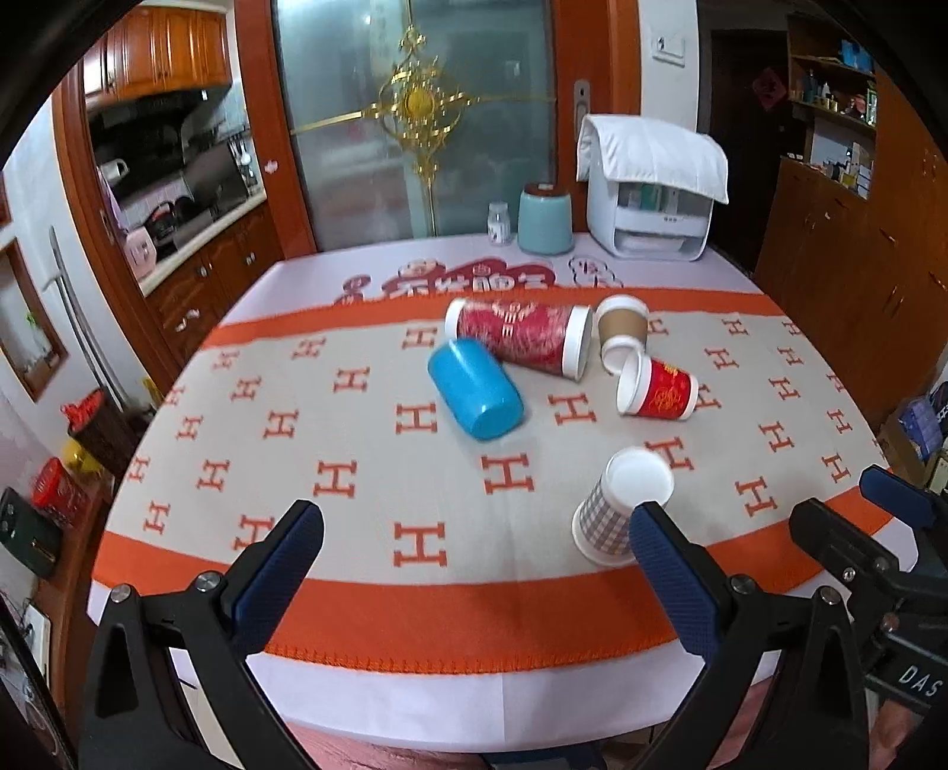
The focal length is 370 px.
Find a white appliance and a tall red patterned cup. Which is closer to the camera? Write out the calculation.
White appliance: pixel (656, 177), depth: about 51.2 cm
Tall red patterned cup: pixel (548, 338), depth: about 38.7 cm
Depths: 38.7 < 51.2
Answer: tall red patterned cup
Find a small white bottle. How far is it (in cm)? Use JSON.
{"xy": [498, 217], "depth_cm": 69.7}
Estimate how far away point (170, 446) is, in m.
0.393
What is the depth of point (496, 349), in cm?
42.9
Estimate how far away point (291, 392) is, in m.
0.449
